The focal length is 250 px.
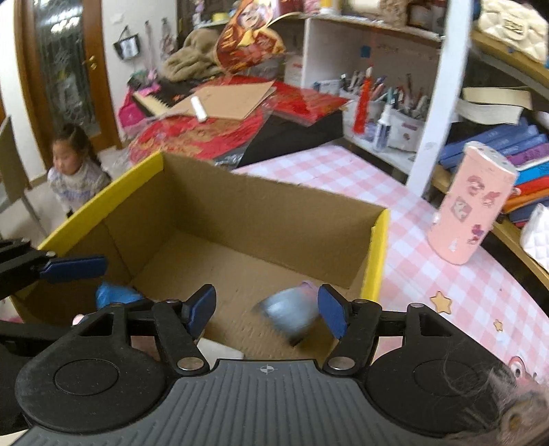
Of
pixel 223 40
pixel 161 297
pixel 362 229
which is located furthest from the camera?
pixel 223 40

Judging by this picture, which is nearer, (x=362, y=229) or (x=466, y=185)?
(x=362, y=229)

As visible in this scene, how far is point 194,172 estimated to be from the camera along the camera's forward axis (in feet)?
0.819

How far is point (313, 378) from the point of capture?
5.0 cm

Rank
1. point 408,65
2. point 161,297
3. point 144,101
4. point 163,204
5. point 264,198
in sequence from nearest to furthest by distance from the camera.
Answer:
point 264,198
point 161,297
point 163,204
point 408,65
point 144,101

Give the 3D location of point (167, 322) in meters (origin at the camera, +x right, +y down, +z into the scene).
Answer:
(-0.033, 0.031, 0.077)

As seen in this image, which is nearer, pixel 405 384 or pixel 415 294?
pixel 405 384

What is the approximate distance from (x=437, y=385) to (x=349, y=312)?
0.055 meters

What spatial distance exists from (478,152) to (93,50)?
2.581 m

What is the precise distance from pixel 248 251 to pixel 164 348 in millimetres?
236

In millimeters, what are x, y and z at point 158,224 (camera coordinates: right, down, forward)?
(-127, -5, 286)

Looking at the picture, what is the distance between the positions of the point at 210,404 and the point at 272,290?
231 millimetres

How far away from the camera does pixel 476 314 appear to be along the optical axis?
0.234 meters

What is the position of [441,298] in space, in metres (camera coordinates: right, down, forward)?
(0.220, 0.088, 0.258)

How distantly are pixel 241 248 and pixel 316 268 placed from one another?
0.294 feet

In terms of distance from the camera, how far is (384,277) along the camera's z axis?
28.4 centimetres

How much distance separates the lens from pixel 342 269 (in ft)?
0.813

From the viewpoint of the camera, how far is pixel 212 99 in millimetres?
618

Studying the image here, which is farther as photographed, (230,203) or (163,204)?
(163,204)

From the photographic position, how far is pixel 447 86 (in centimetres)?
28.3

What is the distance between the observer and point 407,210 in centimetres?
38.2

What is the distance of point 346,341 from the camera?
66 mm

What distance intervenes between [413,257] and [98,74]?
2.541 metres
